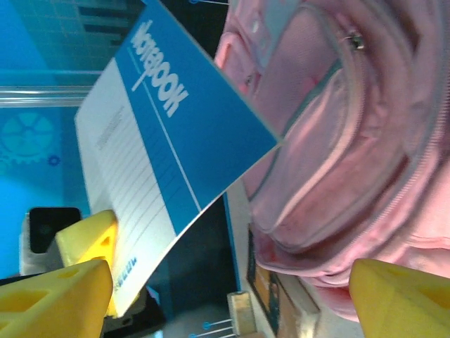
Prompt: How far do the arm's fingertips sit from the bag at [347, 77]?
(a) 147 mm
(b) 291 mm
(c) 575 mm
Response: a

Prompt: How far do the arm's fingertips sit from the notebook at [167, 135]?
(a) 159 mm
(b) 87 mm
(c) 26 mm
(d) 48 mm
Response: b

